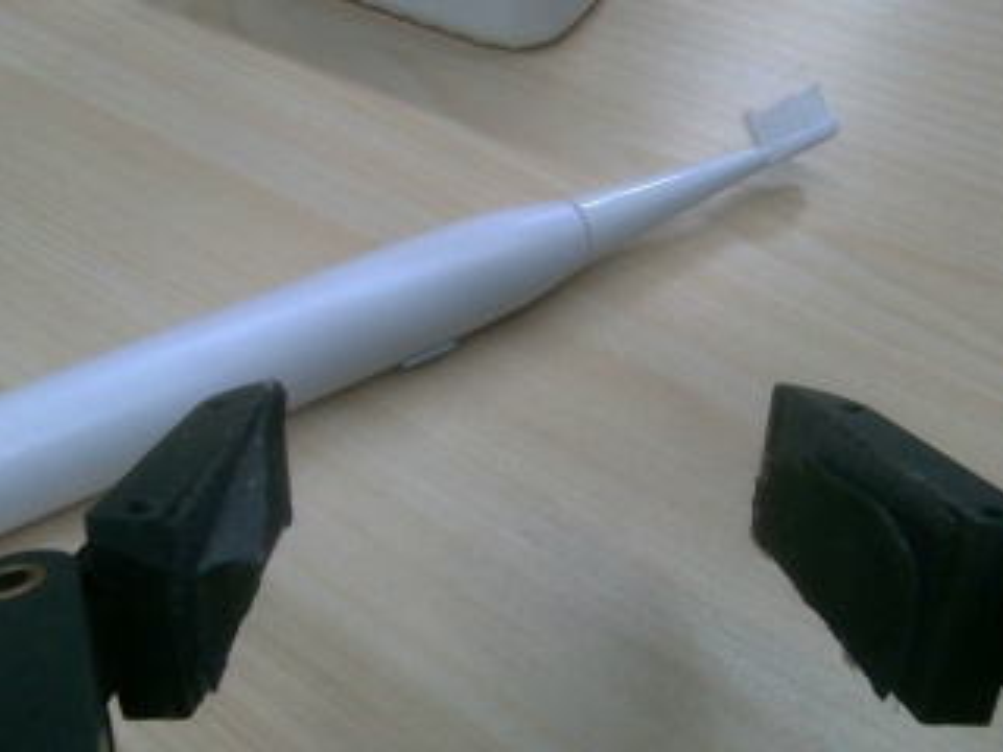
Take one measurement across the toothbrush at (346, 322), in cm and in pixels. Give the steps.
Physical size: about 2.4 cm
Opposite edges: (327, 271), (368, 376)
Apparent size = sqrt((368 - 327)^2 + (376 - 271)^2) = 113 px
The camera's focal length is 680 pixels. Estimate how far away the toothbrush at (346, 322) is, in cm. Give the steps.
Depth = focal length * physical size / apparent size = 680 * 2.4 / 113 = 14.4 cm
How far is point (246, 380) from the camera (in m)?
0.14
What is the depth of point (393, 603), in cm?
12.9
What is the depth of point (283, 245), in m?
0.18
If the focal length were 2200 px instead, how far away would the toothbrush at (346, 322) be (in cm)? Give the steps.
Depth = focal length * physical size / apparent size = 2200 * 2.4 / 113 = 46.7 cm
